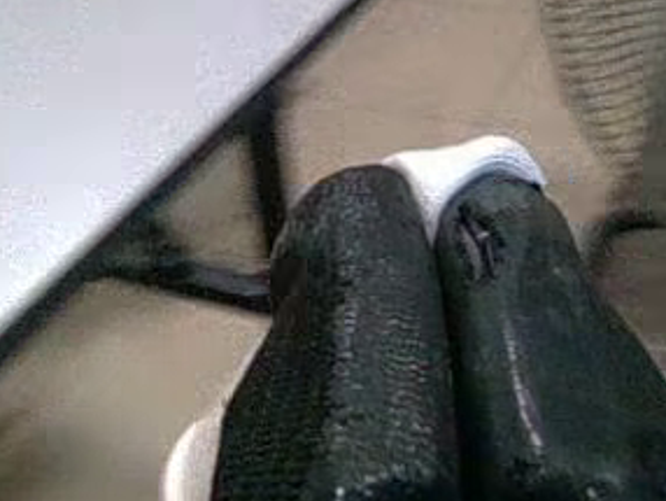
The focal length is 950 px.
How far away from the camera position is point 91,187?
0.398 m

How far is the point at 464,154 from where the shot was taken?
0.301 feet

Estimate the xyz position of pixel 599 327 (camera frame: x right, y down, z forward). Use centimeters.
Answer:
(2.0, 0.6, 7.0)

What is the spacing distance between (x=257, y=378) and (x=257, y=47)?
444 mm

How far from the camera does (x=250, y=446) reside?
6.4 cm

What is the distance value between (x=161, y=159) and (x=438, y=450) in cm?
36.7

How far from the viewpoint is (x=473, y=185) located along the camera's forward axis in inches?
3.46

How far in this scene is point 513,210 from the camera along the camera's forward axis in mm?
83

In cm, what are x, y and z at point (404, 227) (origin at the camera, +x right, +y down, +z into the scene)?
(0.6, -0.2, 8.1)

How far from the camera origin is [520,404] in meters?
0.063

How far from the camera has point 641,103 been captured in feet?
1.924

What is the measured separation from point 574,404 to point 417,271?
0.69 inches

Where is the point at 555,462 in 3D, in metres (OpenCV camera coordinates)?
(0.014, 0.013, 0.060)

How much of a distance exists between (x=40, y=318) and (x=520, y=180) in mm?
295

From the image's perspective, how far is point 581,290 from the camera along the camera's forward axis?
0.074 metres

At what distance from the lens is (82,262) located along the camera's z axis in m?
0.373
